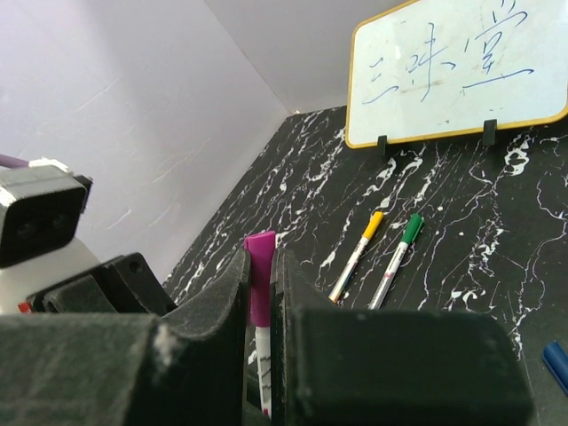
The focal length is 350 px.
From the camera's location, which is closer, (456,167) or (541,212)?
(541,212)

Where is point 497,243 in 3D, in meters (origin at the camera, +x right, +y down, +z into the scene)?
(0.213, 0.027, 0.347)

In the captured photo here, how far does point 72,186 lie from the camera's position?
0.577 feet

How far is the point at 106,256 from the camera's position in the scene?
689mm

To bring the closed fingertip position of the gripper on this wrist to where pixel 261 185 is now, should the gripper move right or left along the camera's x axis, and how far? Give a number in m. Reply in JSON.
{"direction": "left", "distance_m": 0.041}

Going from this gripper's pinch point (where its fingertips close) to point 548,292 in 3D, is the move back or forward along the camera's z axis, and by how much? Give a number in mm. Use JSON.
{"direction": "forward", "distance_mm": 144}

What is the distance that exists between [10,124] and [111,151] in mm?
159

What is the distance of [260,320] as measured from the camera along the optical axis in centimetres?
15.1

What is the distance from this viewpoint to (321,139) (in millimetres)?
706

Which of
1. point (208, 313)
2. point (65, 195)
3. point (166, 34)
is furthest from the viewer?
point (166, 34)

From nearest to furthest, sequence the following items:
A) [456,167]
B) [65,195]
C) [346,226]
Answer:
[65,195] → [456,167] → [346,226]

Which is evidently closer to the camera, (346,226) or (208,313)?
(208,313)

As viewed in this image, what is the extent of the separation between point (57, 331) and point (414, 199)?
1.514 feet

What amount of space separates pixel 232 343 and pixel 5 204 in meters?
0.139

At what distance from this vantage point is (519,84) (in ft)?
1.299

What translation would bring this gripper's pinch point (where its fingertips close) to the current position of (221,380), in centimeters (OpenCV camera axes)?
(-0.2, 1.1, -9.2)

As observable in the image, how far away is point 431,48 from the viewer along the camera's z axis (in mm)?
480

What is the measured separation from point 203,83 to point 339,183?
413 millimetres

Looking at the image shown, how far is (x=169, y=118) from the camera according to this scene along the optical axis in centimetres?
73.7

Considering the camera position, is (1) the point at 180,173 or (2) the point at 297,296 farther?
(1) the point at 180,173

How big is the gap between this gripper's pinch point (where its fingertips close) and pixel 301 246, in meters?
0.382

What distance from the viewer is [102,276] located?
0.190 m

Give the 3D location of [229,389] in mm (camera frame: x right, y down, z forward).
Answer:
(-10, 32, 64)

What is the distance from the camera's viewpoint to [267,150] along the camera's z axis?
833 mm

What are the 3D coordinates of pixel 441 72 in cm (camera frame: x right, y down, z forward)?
(21.1, -19.4, 46.6)

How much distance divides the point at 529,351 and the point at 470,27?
1.285ft

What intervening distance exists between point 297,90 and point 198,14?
10.61 inches
